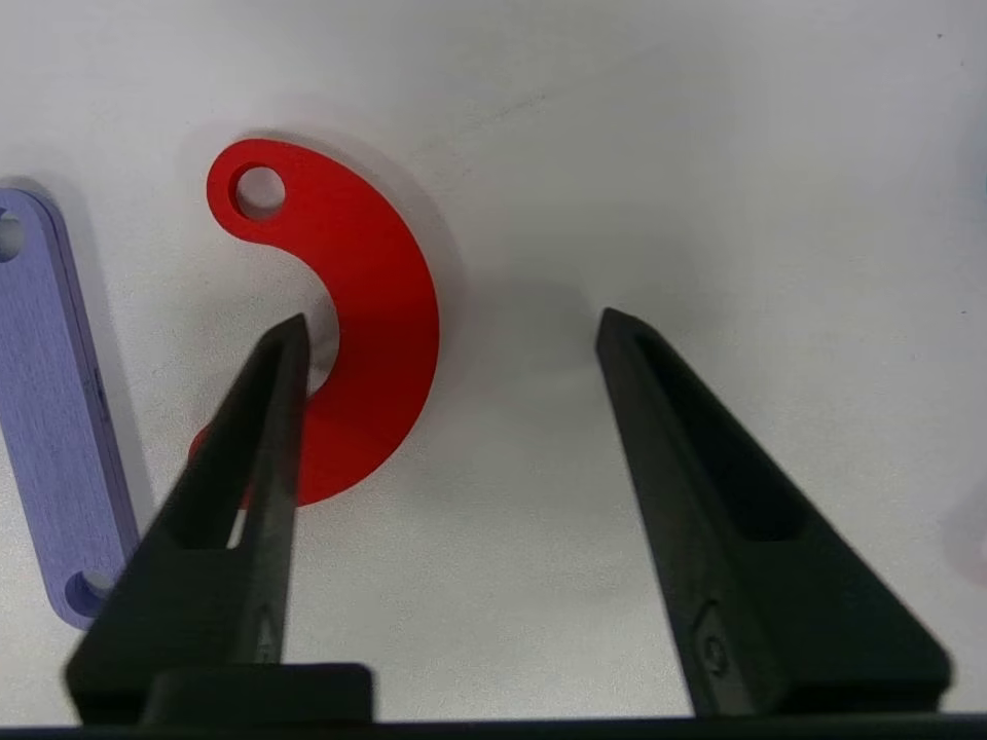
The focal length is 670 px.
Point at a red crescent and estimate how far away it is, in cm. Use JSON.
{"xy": [361, 320], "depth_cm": 12.0}
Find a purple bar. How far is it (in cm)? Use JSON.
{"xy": [37, 396], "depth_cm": 12.4}
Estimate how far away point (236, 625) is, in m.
0.067
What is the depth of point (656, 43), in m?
0.116
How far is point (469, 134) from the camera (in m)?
0.120
